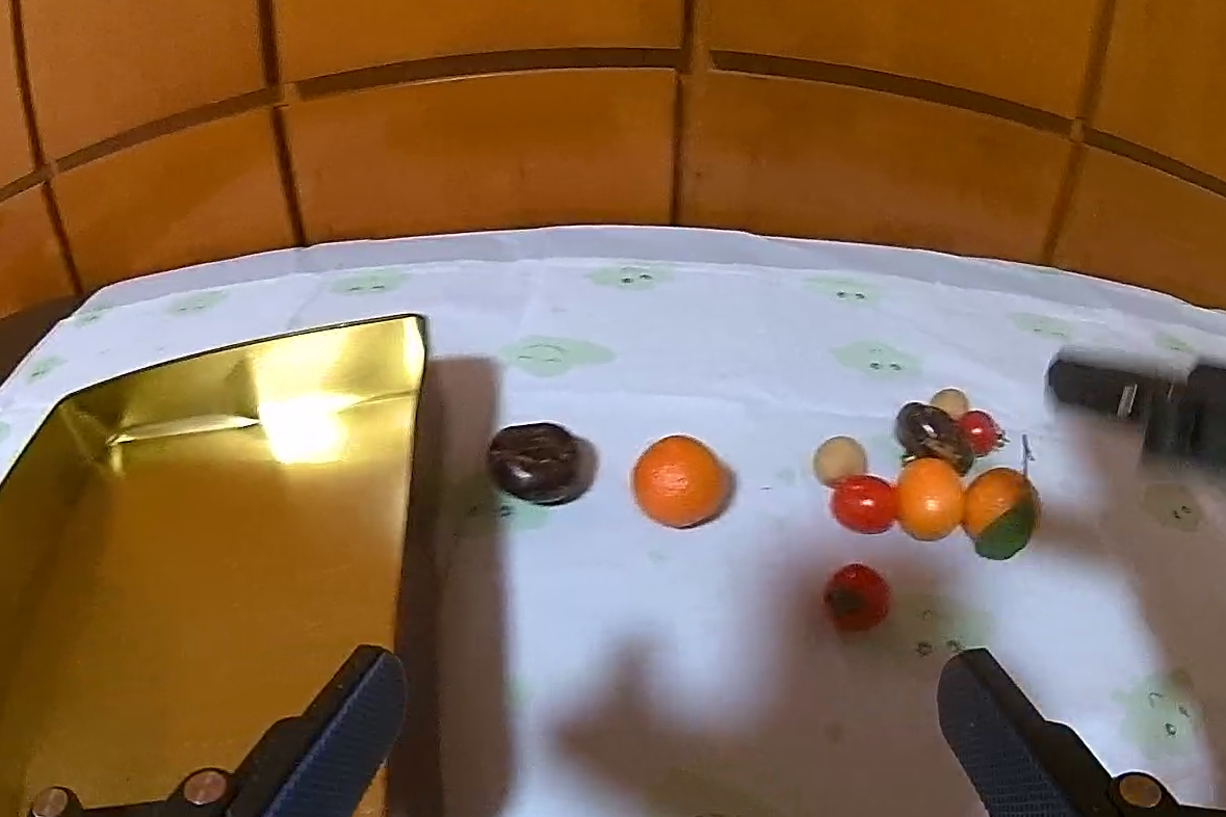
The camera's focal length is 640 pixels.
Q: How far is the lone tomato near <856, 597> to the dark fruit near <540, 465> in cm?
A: 14.2
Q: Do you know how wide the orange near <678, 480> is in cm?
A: 4.2
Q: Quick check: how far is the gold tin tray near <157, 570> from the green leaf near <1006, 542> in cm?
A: 40.9
